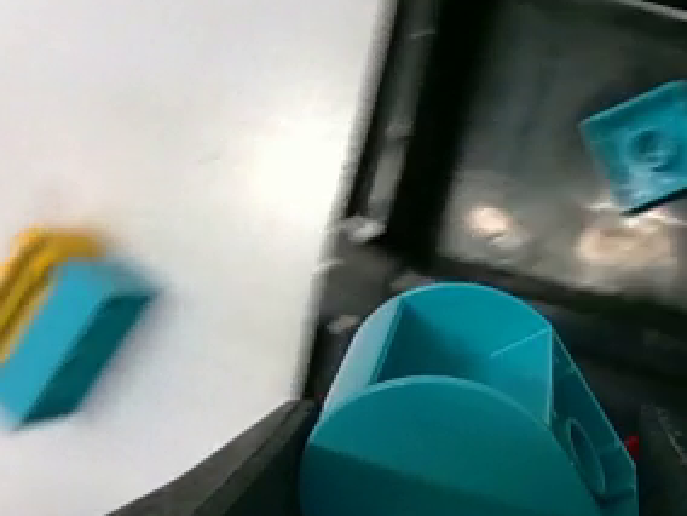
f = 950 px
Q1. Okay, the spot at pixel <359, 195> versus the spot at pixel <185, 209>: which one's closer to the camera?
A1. The spot at pixel <359, 195>

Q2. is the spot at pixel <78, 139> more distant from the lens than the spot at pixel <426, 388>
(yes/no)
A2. Yes

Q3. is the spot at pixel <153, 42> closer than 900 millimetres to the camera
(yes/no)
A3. Yes

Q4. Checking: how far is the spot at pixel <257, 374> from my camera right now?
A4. 361 millimetres

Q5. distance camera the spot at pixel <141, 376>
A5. 379 millimetres

